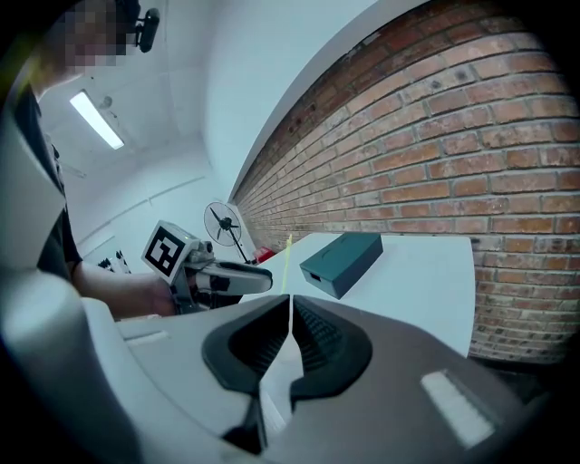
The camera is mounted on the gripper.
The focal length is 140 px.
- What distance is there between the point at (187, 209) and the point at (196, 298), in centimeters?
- Roughly 280.7 centimetres.
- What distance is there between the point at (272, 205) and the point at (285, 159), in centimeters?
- Roughly 51.2 centimetres.
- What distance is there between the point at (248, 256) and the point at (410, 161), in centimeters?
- Roughly 286.2 centimetres.
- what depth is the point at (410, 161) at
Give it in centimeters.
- Roughly 31.5 centimetres.
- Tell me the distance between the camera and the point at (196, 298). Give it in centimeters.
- Roughly 16.1 centimetres.
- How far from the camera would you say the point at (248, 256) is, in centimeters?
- Roughly 275.6 centimetres.
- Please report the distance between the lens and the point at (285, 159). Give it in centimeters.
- Roughly 80.4 centimetres.
